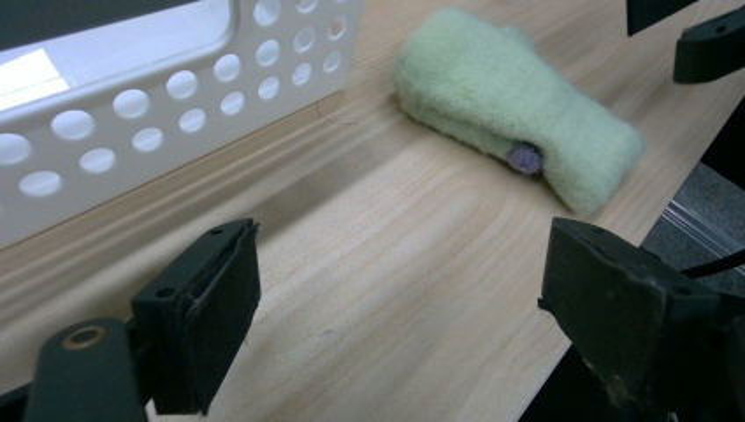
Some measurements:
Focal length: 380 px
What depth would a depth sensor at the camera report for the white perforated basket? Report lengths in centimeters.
10.6 cm

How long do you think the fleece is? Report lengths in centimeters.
10.8 cm

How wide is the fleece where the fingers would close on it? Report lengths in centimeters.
4.8 cm

